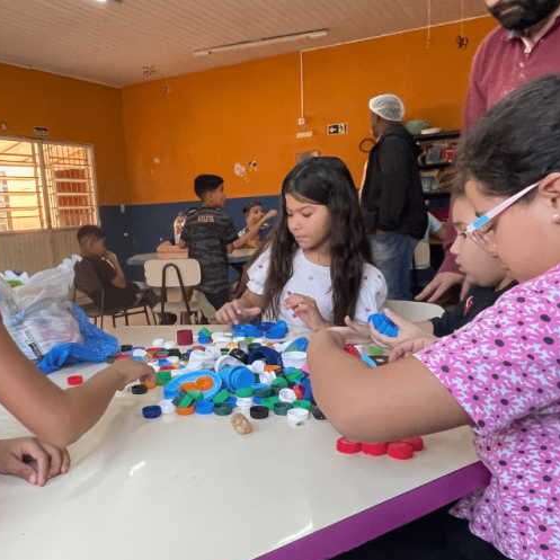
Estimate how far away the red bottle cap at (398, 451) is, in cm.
78.3
